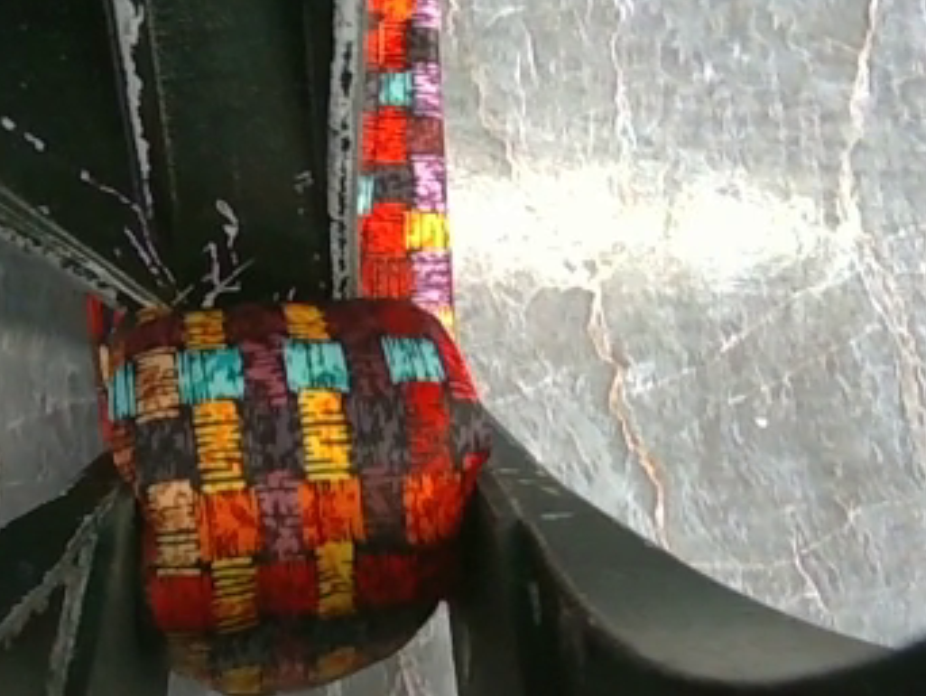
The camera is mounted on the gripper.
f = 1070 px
Let me know the depth of the little roll near (288,494).
Around 4.4 inches.
